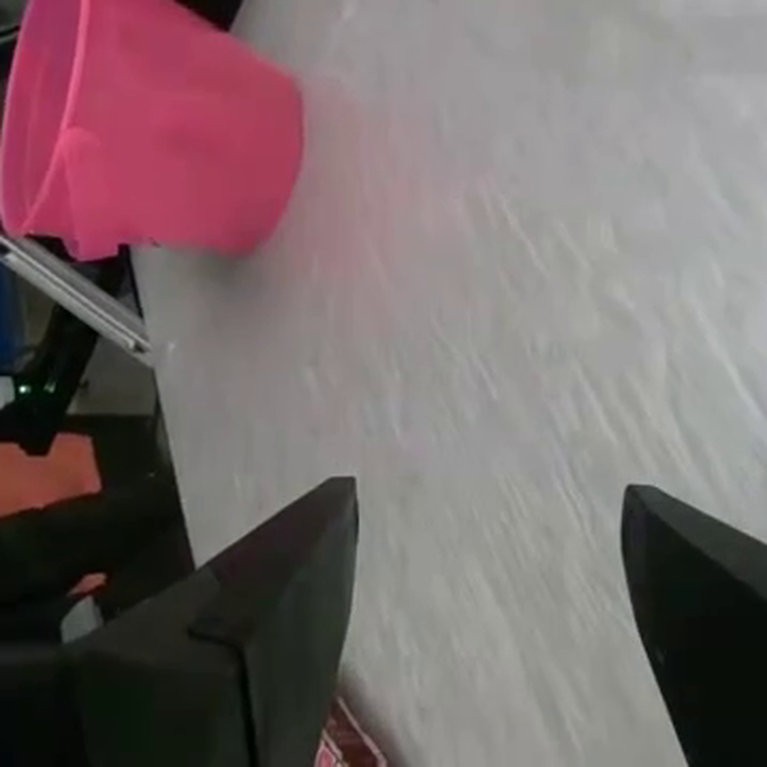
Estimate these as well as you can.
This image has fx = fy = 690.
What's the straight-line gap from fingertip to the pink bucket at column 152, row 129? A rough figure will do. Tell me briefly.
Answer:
Looks like 11 inches.
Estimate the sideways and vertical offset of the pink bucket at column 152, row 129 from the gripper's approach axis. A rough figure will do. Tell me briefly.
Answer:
Move 5 inches left and 2 inches up.
